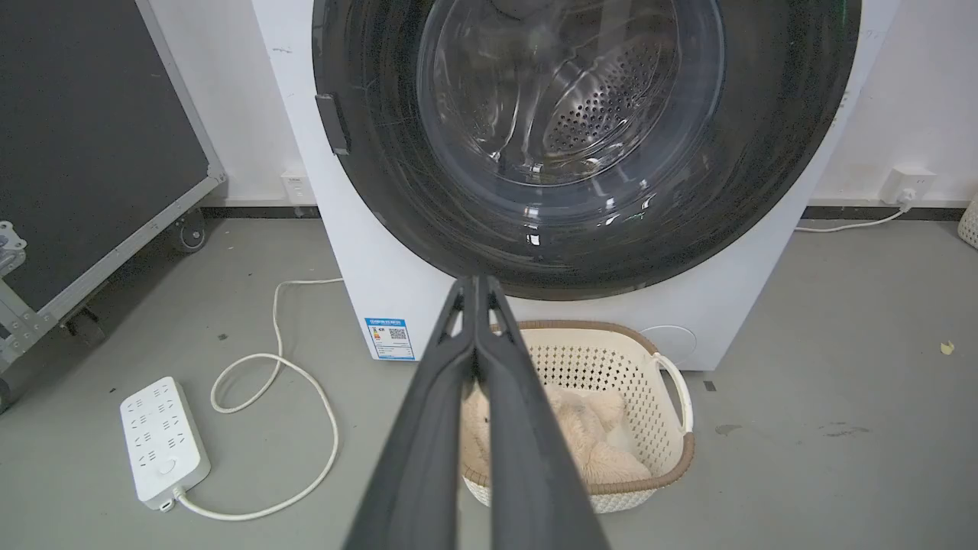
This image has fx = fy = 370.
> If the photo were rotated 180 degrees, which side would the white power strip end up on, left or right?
right
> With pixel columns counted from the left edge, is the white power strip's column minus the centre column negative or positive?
negative
